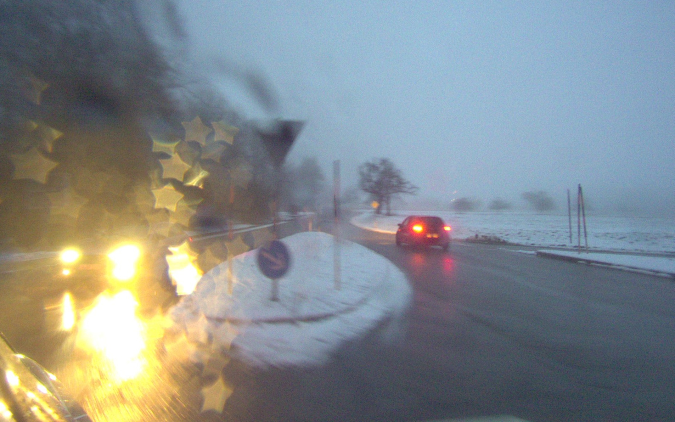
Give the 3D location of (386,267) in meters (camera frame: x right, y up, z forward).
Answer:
(1.30, -1.46, 9.40)

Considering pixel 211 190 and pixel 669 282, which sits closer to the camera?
pixel 669 282

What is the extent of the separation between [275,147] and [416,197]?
80.3 ft

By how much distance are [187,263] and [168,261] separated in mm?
1299

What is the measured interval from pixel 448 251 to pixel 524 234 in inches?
455

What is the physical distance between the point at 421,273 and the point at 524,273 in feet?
8.55

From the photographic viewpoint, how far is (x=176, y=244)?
33.6ft

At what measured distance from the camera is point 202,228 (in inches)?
1515

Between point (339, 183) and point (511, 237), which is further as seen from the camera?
point (511, 237)

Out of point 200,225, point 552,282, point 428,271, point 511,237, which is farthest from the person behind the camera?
point 200,225

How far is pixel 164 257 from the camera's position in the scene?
940 cm

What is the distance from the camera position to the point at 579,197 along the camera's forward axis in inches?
466

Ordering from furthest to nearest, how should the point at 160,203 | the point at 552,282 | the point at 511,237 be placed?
the point at 160,203 > the point at 511,237 > the point at 552,282

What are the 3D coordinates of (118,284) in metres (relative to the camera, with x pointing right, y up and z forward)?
(-4.99, -1.63, 7.99)

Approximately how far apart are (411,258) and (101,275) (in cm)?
957

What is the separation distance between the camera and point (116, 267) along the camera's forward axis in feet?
26.0

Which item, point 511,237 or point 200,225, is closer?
point 511,237

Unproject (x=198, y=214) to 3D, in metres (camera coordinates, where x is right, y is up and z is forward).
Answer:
(-15.16, -0.34, 38.20)

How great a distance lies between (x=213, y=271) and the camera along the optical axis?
10500mm

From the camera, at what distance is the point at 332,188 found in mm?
6266

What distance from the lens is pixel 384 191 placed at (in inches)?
2051

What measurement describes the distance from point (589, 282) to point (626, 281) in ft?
7.55

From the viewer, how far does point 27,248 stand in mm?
16568
